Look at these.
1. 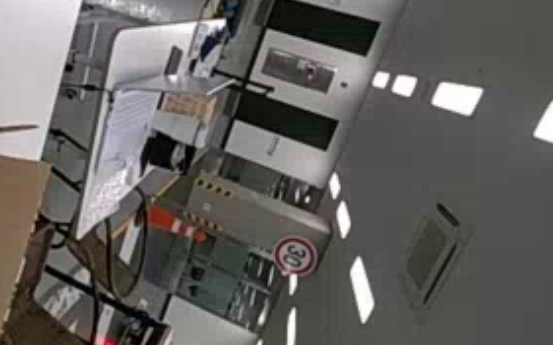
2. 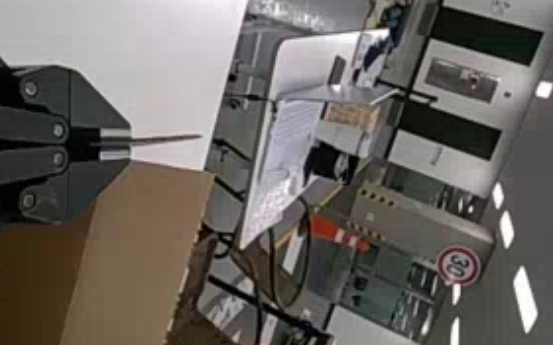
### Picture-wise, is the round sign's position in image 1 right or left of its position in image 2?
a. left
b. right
a

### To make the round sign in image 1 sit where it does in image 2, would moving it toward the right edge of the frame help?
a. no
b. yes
b

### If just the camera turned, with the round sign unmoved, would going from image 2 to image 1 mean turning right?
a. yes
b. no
a

